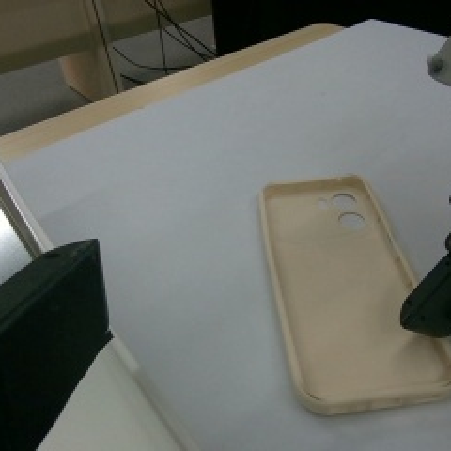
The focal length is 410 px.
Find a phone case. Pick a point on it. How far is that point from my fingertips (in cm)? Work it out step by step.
Where the fingertips would meet: at (293, 252), depth ~ 11.4 cm
Phone case: at (365, 365), depth ~ 20.8 cm
Ahead = object depth - fingertip depth = 20.8 - 11.4 = 9.4 cm
Right of the fingertips ~ 4.5 cm
Down from the fingertips ~ 6.4 cm
Total distance = sqrt(ahead**2 + right**2 + down**2) = sqrt(9.4**2 + 4.5**2 + 6.4**2) = 12.2 cm
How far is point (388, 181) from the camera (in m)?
0.32
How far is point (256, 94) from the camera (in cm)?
44.0
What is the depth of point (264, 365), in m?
0.21
